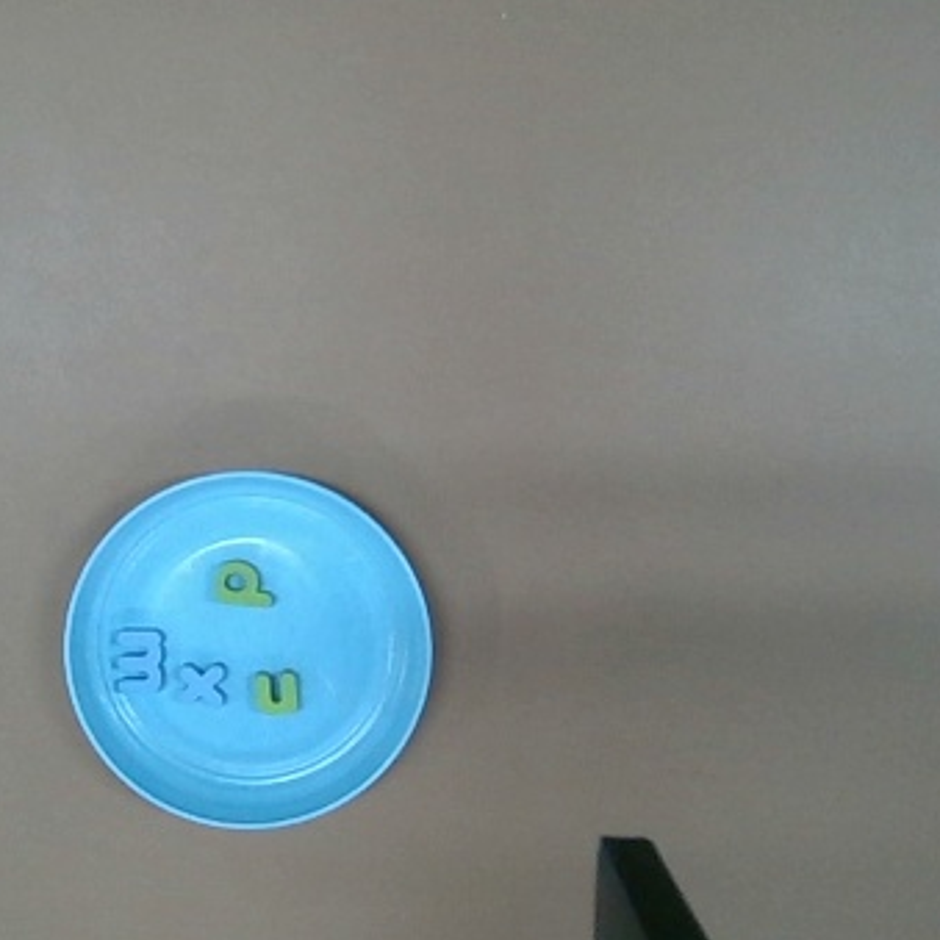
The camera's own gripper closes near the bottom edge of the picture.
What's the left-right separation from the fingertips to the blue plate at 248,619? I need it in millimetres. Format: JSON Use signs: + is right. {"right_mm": -46}
